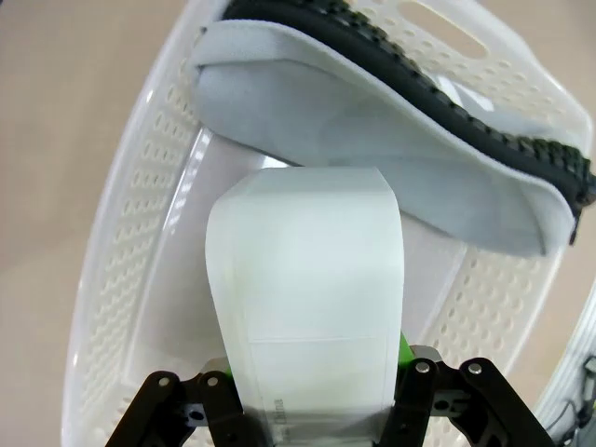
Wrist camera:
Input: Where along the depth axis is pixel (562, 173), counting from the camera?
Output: ~10.2 centimetres
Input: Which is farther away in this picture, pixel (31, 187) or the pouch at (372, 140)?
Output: pixel (31, 187)
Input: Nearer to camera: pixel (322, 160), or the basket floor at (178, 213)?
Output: pixel (322, 160)
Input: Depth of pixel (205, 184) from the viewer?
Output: ~18.6 centimetres
